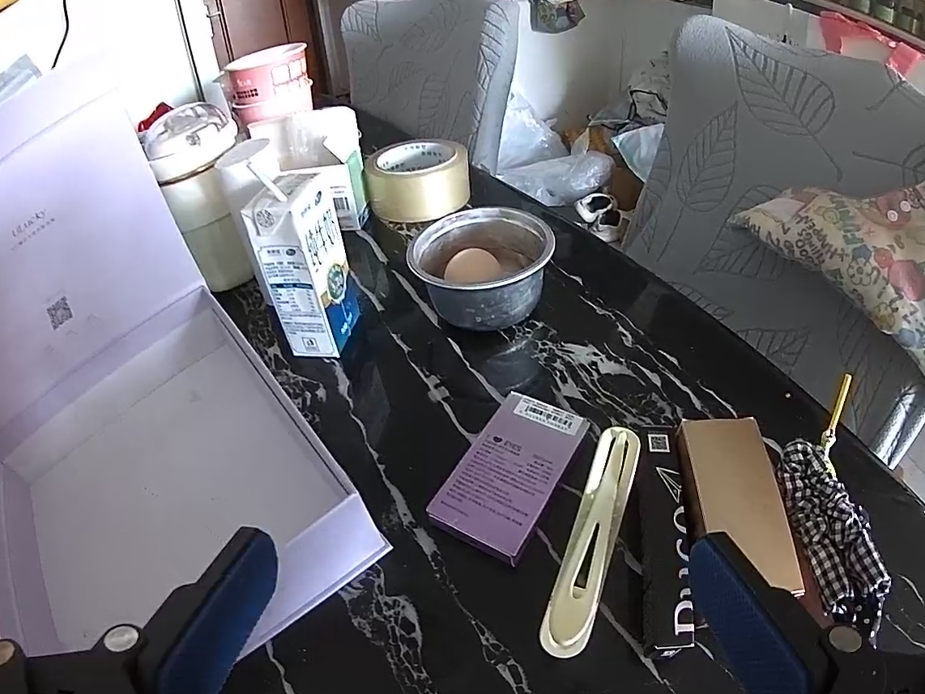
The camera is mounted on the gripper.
1. Starting at the egg in the picture, would you move down or up to reach the purple carton near (x=490, y=503)?
down
2. Does the purple carton near (x=490, y=503) come in narrower than 32 millimeters? True or false?
False.
3. The tape roll stays where it is. Does the purple carton near (x=490, y=503) need to move up or down in the image to get there?
up
